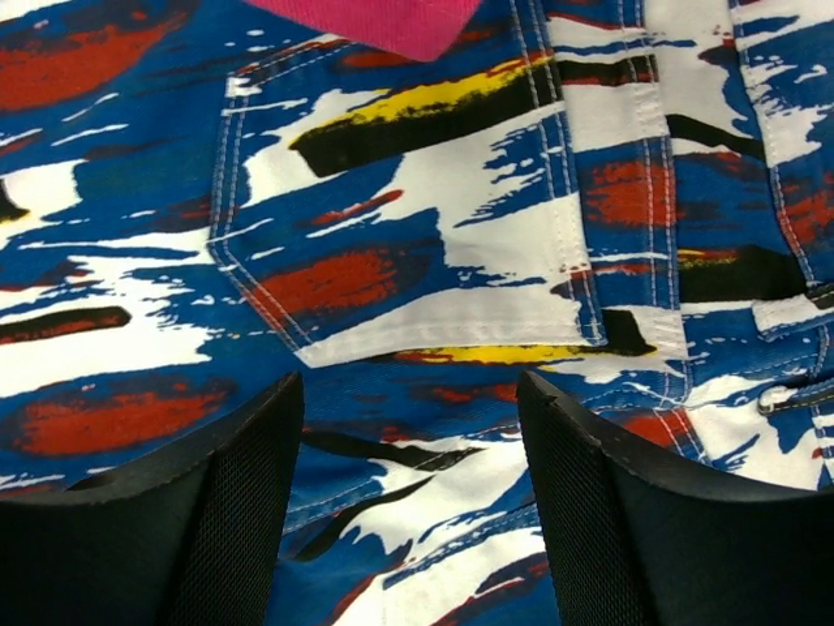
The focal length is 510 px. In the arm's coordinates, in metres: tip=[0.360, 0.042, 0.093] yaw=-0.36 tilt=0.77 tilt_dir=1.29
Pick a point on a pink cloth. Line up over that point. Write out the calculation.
Pink cloth: pixel (415, 29)
Going straight down, the gripper lands at: (421, 347)
Offset right in the image ≈ 0.003 m
Offset up in the image ≈ 0.099 m
Image right, in the arm's axes = (cos(yaw), sin(yaw)) = (cos(-0.36), sin(-0.36)) = (0.936, -0.352)
Image up, in the arm's axes = (-sin(yaw), cos(yaw)) = (0.352, 0.936)
Move = offset right × image right + offset up × image up = 0.003 × (0.936, -0.352) + 0.099 × (0.352, 0.936) = (0.038, 0.092) m
Goal = tip + move = (0.360, 0.042) + (0.038, 0.092) = (0.398, 0.134) m
Distance to move = √(0.038² + 0.092²) = 0.100 m
Lined up before the move (within 0.02 m)? 0.100 ≥ 0.02, so no
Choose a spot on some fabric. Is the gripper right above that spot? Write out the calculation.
Fabric: pixel (250, 196)
Going straight down, the gripper lands at: (421, 347)
Offset right in the image ≈ -0.071 m
Offset up in the image ≈ 0.064 m
Image right, in the arm's axes = (cos(yaw), sin(yaw)) = (cos(-0.36), sin(-0.36)) = (0.936, -0.352)
Image up, in the arm's axes = (-sin(yaw), cos(yaw)) = (0.352, 0.936)
Move = offset right × image right + offset up × image up = -0.071 × (0.936, -0.352) + 0.064 × (0.352, 0.936) = (-0.044, 0.085) m
Goal = tip + move = (0.360, 0.042) + (-0.044, 0.085) = (0.316, 0.127) m
Distance to move = √((-0.044)² + 0.085²) = 0.096 m
Lined up (within 0.02 m)? 0.096 ≥ 0.02, so no
